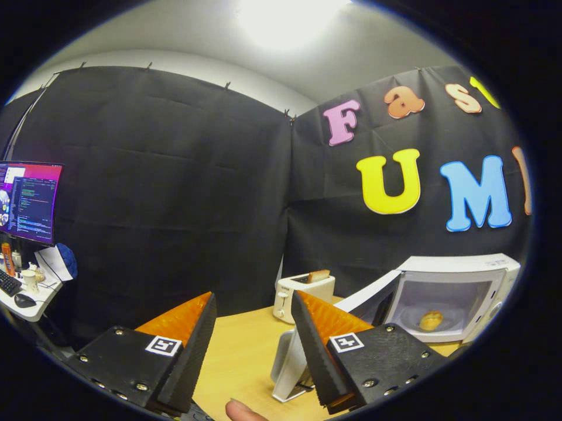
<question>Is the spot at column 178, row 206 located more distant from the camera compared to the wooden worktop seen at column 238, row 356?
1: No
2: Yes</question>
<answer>2</answer>
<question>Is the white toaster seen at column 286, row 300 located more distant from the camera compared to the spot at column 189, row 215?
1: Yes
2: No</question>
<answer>2</answer>
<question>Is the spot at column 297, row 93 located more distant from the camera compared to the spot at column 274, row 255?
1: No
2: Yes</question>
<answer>2</answer>
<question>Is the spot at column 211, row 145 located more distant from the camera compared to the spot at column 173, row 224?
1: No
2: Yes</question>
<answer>2</answer>
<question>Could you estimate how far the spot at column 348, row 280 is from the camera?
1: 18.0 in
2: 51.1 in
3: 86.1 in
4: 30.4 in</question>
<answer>4</answer>
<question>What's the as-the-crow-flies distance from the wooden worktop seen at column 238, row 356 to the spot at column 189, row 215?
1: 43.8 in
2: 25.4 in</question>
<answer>2</answer>
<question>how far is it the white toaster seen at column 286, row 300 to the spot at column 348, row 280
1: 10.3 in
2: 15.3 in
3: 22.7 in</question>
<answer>2</answer>
